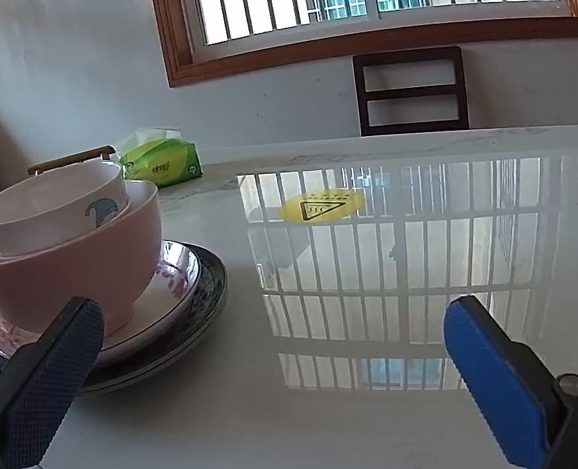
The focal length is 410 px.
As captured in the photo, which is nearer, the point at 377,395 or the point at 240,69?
the point at 377,395

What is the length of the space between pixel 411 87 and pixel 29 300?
3.954 feet

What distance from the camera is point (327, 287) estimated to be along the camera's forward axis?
323 millimetres

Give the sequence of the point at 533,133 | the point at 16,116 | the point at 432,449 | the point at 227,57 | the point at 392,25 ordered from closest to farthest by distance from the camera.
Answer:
the point at 432,449 → the point at 533,133 → the point at 392,25 → the point at 227,57 → the point at 16,116

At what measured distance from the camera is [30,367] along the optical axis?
0.077m

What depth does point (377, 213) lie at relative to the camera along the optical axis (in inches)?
17.00

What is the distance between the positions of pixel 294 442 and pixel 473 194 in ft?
1.135

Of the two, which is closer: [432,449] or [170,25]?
[432,449]

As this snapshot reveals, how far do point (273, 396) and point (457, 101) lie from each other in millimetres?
1152

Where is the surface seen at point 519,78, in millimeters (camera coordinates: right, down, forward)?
(724, -457, 1052)

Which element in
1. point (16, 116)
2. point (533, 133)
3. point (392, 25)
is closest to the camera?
point (533, 133)

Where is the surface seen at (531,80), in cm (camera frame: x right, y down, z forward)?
(76.4, -45.2, 104.0)

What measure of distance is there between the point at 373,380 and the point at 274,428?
6.3cm

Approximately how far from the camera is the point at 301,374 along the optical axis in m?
0.240

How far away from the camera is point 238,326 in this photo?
29.4cm

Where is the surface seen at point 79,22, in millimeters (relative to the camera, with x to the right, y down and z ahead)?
(-909, -891, 1410)

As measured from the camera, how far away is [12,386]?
0.229 ft

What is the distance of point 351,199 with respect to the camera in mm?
480

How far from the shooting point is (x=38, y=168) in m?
1.487

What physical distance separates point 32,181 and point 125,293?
5.23 inches

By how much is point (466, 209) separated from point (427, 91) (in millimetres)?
882

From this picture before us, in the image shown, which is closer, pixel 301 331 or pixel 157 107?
pixel 301 331

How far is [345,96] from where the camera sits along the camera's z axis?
4.116 ft
